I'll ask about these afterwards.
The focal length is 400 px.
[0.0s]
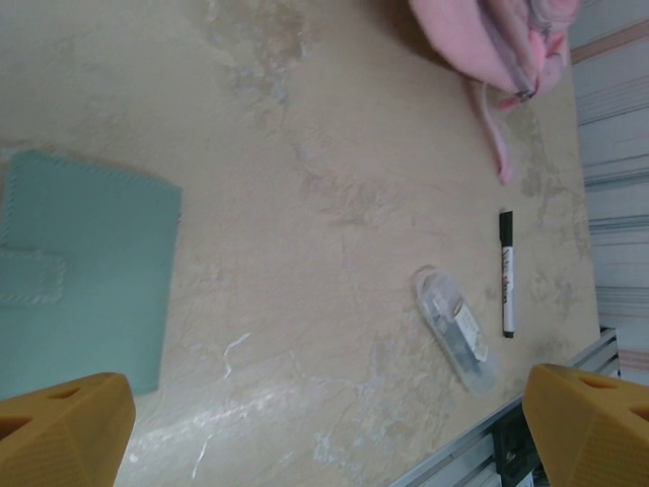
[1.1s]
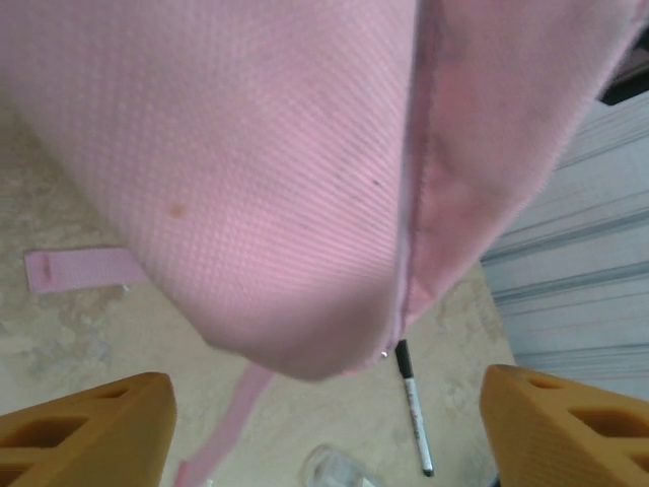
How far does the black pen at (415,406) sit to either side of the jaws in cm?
right: 9.7 centimeters

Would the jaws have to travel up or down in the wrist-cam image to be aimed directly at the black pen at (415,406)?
down

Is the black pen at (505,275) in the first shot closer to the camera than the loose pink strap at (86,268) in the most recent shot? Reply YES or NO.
NO

